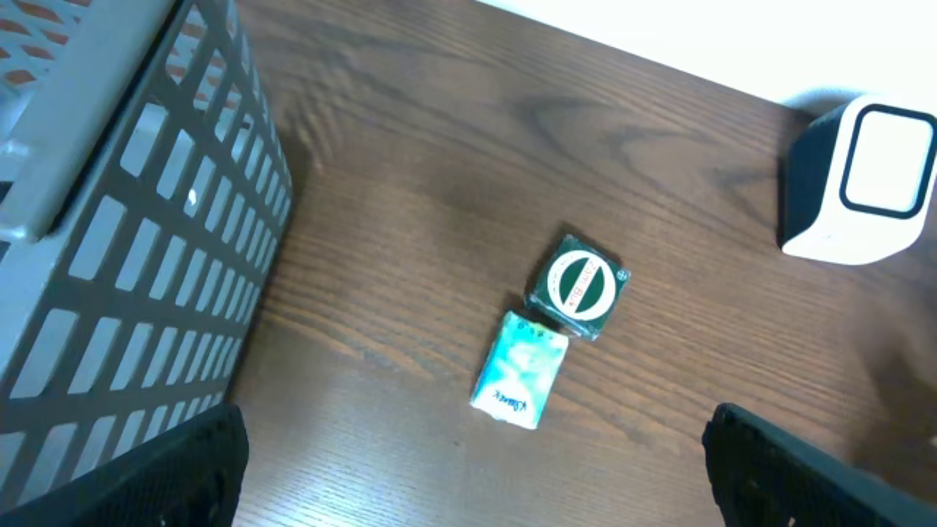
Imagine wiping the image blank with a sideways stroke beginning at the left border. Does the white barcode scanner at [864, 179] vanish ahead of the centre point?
No
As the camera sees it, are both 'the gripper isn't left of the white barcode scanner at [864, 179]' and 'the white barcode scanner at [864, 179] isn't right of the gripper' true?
No
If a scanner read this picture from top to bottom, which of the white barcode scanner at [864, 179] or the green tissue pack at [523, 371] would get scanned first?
The white barcode scanner
